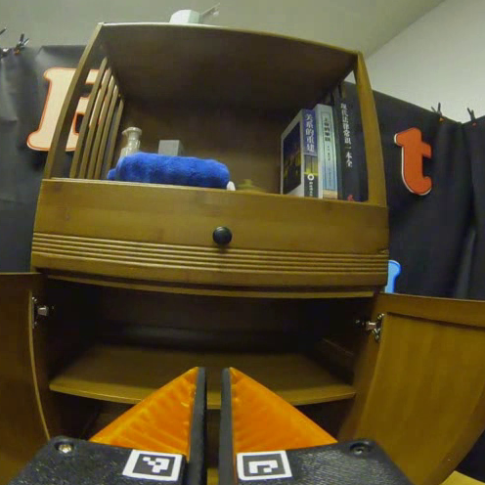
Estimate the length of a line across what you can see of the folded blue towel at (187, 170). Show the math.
True size ≈ 17.3 cm
Opposite edges: (115, 165), (229, 174)
Size in the image = sqrt((229 - 115)^2 + (174 - 165)^2) = 114 px
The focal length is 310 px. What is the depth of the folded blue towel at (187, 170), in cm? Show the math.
Depth = focal length * true size / size in the image = 310 * 17.3 / 114 = 47.0 cm
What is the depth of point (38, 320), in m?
0.385
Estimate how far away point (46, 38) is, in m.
0.879
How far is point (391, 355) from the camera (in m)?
0.366
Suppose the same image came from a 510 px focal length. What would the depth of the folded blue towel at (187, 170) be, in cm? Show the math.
Depth = focal length * true size / size in the image = 510 * 17.3 / 114 = 77.4 cm
